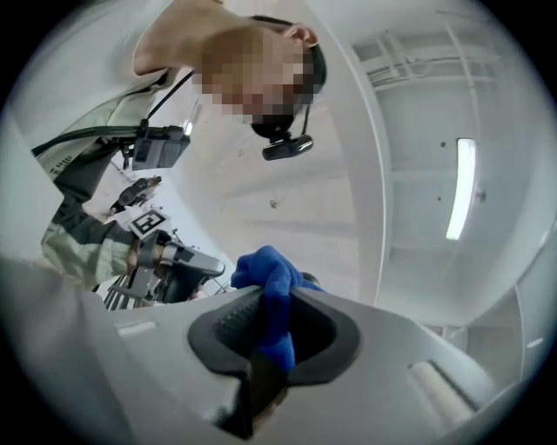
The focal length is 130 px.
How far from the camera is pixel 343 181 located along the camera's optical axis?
7.389 feet

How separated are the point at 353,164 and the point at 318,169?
1.847 metres

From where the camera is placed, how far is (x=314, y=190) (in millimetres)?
2741

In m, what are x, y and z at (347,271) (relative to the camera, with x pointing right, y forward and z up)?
(1.995, 3.439, -1.442)

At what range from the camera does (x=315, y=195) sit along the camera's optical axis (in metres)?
2.786

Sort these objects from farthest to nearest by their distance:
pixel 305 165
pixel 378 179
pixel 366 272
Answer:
pixel 305 165
pixel 366 272
pixel 378 179

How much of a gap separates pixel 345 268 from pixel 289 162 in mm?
3231

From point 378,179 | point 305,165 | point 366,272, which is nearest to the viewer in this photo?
point 378,179

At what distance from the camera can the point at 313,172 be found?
2.504 metres

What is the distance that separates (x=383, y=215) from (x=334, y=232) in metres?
2.402

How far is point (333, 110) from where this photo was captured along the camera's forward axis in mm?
584

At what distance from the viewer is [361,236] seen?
972 millimetres

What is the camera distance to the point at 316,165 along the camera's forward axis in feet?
7.806

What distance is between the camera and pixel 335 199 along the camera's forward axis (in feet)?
8.435

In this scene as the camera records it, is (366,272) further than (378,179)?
Yes

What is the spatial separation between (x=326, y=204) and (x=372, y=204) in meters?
2.052

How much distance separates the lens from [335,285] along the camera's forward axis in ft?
13.136

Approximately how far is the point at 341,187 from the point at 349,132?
1911 mm

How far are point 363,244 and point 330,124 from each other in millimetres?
1940

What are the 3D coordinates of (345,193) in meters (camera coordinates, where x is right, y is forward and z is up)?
(1.285, 2.371, 0.562)

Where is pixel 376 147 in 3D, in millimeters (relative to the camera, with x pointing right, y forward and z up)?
(537, 569, 414)

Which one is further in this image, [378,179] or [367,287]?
[367,287]
